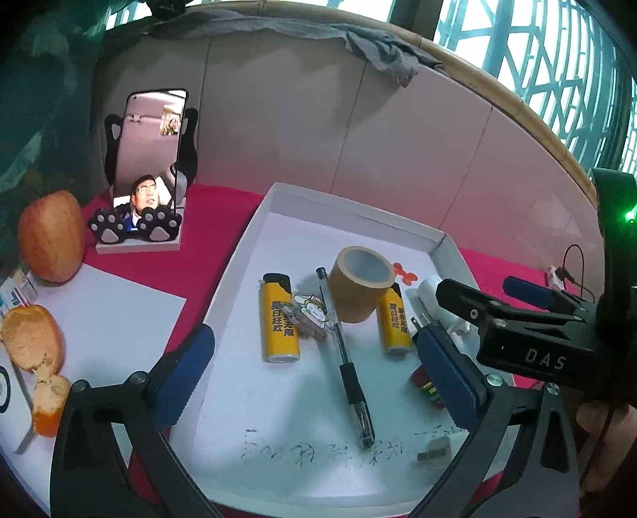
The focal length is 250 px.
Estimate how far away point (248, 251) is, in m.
0.224
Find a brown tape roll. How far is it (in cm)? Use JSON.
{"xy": [361, 275], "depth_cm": 19.3}
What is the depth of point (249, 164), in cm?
30.7
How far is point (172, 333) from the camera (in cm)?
15.8
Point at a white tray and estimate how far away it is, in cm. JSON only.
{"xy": [246, 430], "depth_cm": 12.3}
